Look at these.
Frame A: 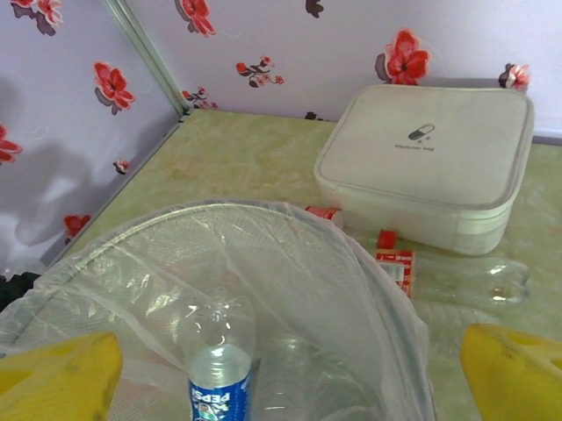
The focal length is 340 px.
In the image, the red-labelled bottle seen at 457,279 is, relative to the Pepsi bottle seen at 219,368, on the right.
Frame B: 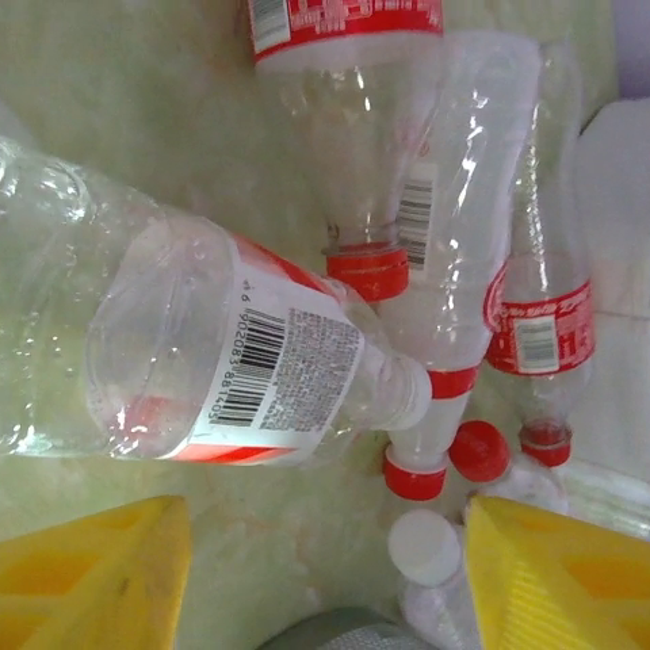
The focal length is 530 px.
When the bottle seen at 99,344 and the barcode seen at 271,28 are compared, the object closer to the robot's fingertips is the bottle.
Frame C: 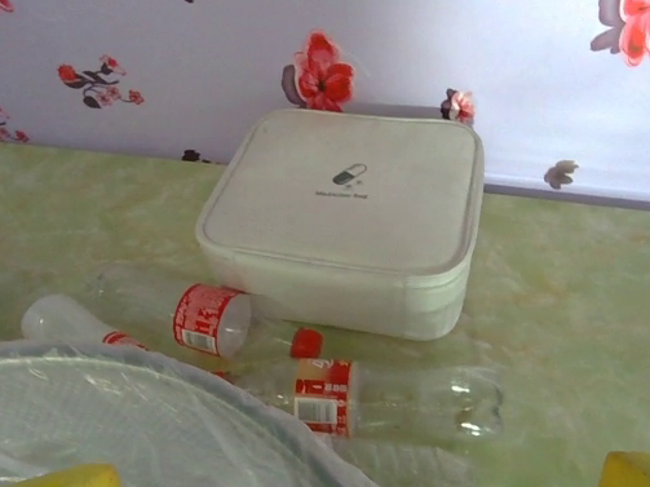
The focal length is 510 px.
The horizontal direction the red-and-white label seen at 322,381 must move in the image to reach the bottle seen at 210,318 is left.
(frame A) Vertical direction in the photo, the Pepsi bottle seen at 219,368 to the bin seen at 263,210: up.
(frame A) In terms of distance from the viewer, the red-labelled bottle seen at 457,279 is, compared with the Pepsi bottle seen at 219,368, farther.
